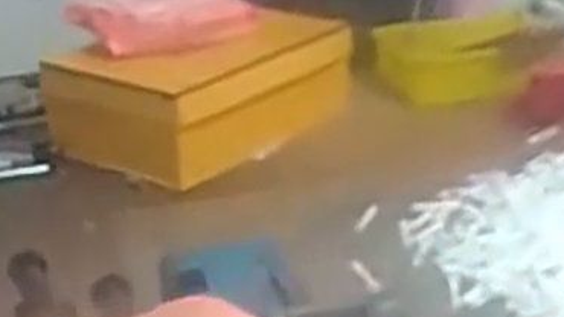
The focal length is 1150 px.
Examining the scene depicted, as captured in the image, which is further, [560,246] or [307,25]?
[307,25]

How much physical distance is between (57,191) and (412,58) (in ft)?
1.277

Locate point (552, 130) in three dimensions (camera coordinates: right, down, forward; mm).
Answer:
(278, -29, 1207)

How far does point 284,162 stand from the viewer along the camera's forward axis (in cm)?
122.1

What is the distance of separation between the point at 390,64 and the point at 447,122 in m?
0.097

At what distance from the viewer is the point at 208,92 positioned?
112.7cm

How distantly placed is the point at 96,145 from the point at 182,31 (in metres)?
0.147

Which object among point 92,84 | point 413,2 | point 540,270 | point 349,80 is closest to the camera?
point 540,270

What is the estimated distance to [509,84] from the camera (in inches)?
49.12

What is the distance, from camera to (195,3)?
1.113m

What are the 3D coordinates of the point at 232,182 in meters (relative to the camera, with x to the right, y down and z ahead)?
(-0.048, 0.023, 1.119)

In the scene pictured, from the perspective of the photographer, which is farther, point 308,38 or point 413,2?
point 413,2

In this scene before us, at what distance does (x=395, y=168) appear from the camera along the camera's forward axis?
124.7 cm

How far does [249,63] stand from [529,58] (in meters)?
0.327

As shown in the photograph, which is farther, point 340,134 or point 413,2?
point 413,2

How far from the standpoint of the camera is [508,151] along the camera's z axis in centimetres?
124.7

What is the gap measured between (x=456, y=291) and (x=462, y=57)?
0.387 metres

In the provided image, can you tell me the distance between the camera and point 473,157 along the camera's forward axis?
1244mm

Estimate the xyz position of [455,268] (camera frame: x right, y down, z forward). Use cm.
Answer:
(14.0, 9.0, 94.0)

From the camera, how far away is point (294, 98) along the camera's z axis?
117.9 cm

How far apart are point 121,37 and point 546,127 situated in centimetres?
45.2

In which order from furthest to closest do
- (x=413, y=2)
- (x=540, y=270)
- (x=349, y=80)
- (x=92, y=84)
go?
(x=413, y=2)
(x=349, y=80)
(x=92, y=84)
(x=540, y=270)

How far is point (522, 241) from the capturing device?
965mm
